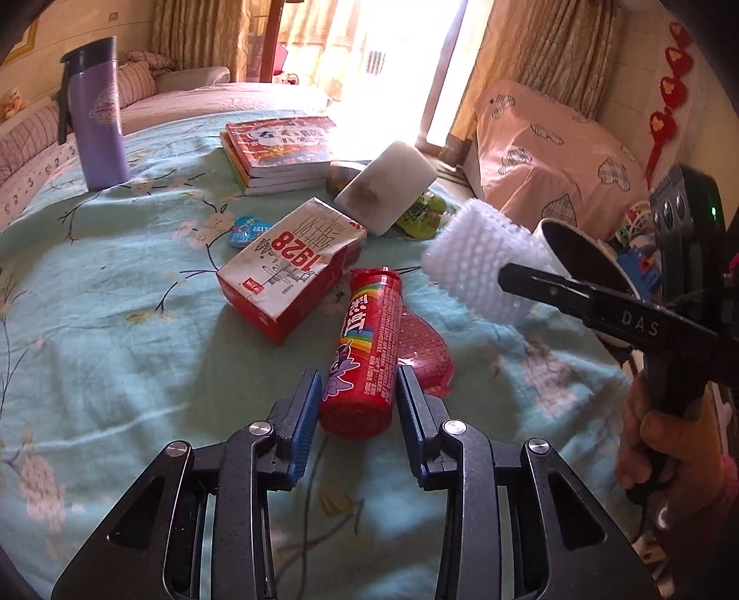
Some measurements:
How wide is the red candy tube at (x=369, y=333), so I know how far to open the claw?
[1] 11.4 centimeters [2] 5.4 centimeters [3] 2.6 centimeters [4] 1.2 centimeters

3

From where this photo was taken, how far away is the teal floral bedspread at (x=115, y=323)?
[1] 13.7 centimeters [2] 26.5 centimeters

1

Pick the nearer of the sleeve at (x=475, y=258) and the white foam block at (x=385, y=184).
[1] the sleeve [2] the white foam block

1

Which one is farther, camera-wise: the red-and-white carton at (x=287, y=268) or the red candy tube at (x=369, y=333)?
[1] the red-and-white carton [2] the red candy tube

1

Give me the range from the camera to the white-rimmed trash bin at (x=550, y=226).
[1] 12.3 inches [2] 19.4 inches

1

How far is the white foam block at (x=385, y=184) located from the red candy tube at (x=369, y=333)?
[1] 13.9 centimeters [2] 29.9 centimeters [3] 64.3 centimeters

1

